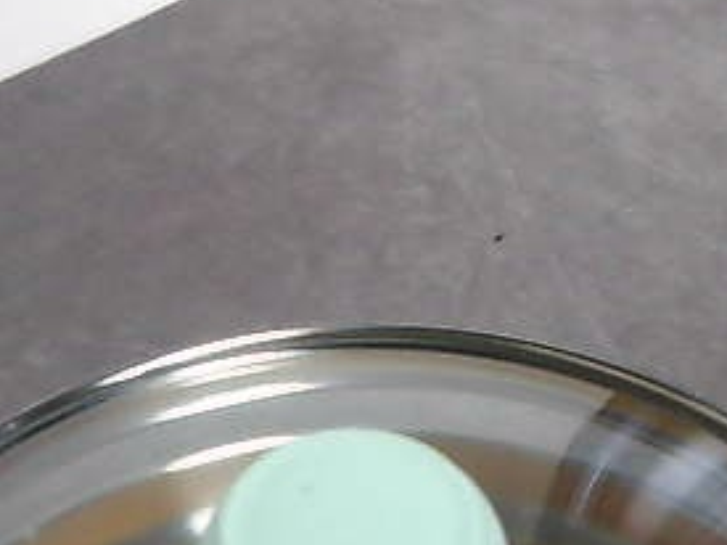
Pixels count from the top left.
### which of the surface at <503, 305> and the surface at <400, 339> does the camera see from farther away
The surface at <503, 305>.

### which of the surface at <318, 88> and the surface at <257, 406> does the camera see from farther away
The surface at <318, 88>.

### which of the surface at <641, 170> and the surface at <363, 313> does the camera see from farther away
The surface at <641, 170>.

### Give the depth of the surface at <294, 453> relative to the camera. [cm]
10.9 centimeters.

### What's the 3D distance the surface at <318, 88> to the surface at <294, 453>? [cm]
51.8 centimeters.

